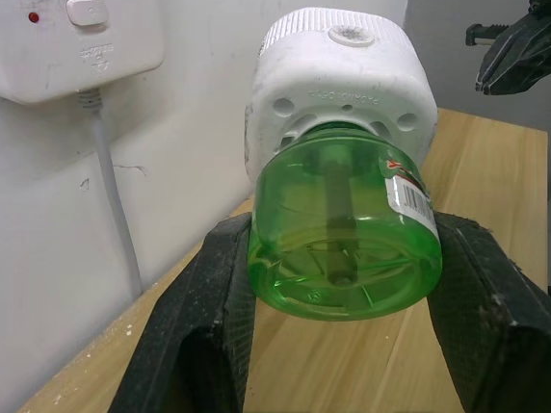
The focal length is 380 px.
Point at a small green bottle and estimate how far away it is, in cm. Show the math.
Location: (346, 249)
Endpoints: (252, 221), (433, 221)
Apparent span = 433 − 252 = 181 px
True span ≈ 3.6 cm
Distance = focal length × true span ÷ apparent span = 380 × 3.6 ÷ 181 = 7.6 cm
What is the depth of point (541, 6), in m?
0.200
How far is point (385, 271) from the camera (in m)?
0.077
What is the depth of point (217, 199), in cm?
37.8
